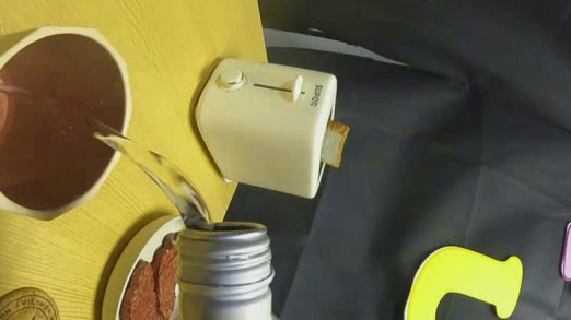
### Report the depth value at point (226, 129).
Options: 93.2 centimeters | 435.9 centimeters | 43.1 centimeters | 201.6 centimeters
43.1 centimeters

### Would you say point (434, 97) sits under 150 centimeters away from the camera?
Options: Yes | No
Yes

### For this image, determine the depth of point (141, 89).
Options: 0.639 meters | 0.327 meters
0.327 meters

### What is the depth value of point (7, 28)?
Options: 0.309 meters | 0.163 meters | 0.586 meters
0.163 meters

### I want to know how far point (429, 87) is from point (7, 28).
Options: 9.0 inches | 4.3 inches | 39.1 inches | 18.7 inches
39.1 inches

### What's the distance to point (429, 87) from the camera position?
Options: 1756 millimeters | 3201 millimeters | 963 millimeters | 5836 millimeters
963 millimeters

